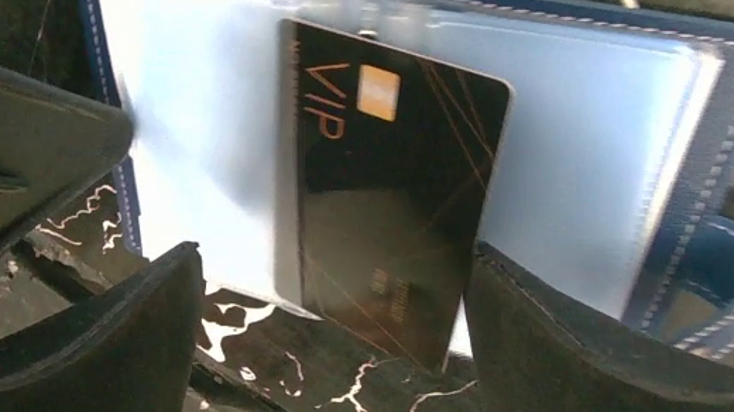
If the wallet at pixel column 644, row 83 were moved to the other side of the black VIP card at pixel column 398, row 112, which way would it travel in the picture, right or left? Answer: left
In the camera's view, would moving the gripper a little to the left bring it sideways nearer to the wallet? Answer: no
